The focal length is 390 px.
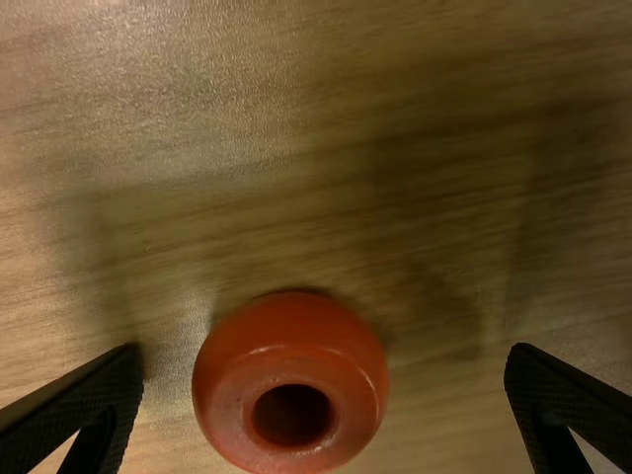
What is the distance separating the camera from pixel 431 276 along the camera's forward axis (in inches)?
3.59

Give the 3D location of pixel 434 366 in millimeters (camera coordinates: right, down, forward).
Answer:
(30, 35, 101)

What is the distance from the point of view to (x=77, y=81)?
7.0 cm

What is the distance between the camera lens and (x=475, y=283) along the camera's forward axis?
93 mm

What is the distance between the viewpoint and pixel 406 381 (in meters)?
0.102

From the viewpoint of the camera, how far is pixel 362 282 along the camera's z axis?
0.090 metres

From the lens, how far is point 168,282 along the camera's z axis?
0.285 feet

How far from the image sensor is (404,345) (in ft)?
0.321

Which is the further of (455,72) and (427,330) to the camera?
(427,330)

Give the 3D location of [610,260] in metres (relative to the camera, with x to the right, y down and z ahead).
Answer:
(0.070, 0.006, 0.092)

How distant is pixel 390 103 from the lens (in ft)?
0.249

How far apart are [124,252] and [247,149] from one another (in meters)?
0.035

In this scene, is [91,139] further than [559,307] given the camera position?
No

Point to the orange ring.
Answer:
[286, 330]

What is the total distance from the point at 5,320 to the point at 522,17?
0.416 ft

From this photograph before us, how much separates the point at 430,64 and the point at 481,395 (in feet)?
0.284

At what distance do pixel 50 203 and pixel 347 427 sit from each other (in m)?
0.077
